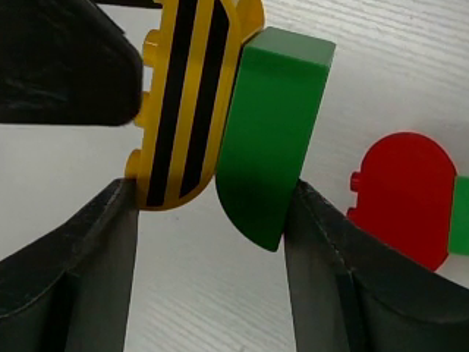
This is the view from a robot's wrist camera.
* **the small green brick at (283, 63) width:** 0.02 metres
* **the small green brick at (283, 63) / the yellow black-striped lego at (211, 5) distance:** 0.02 metres
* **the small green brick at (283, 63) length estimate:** 0.05 metres
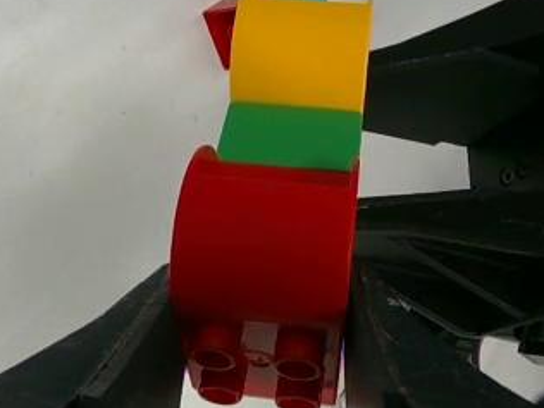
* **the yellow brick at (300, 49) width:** 0.03 metres
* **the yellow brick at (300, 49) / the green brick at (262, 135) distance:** 0.02 metres
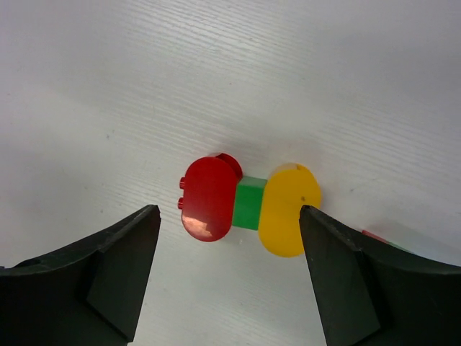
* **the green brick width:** 0.02 metres
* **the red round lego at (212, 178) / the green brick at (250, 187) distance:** 0.03 metres
